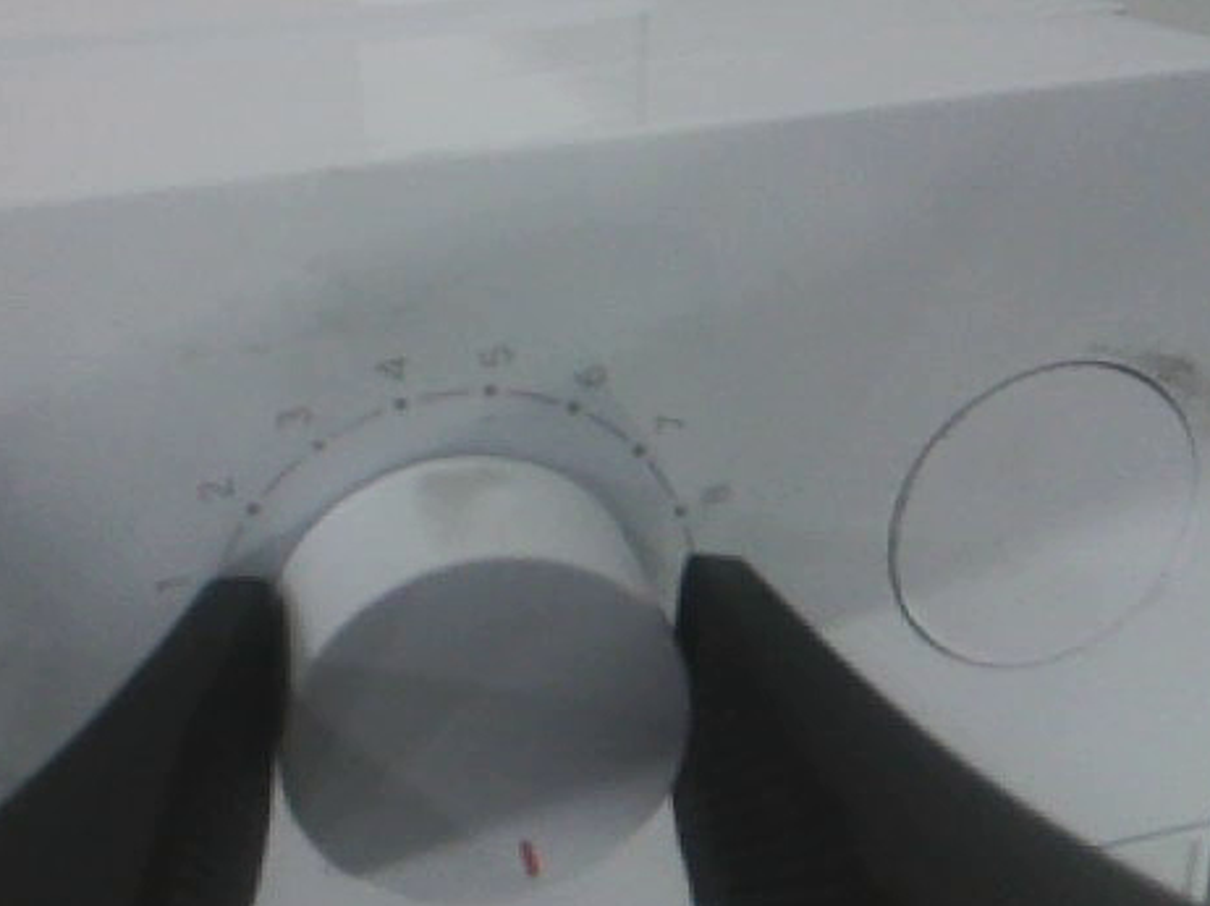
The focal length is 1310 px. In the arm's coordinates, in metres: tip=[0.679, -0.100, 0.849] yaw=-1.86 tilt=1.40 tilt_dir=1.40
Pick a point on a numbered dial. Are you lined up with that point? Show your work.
Numbered dial: at (475, 729)
Going straight down, the gripper lands at: (450, 668)
Error right in the image: about 0.012 m
Error up in the image: about 0.003 m
Image right, in the arm's axes = (cos(yaw), sin(yaw)) = (cos(-1.86), sin(-1.86)) = (-0.285, -0.958)
Image up, in the arm's axes = (-sin(yaw), cos(yaw)) = (0.958, -0.285)
Move = error right * image right + error up * image up = 0.012 * (-0.285, -0.958) + 0.003 * (0.958, -0.285) = (-0.001, -0.012) m
Goal = tip + move = (0.679, -0.100) + (-0.001, -0.012) = (0.678, -0.112) m
Length of the move = sqrt((-0.001)^2 + (-0.012)^2) = 0.012 m
Lined up (within 0.02 m)? 0.012 < 0.02, so yes
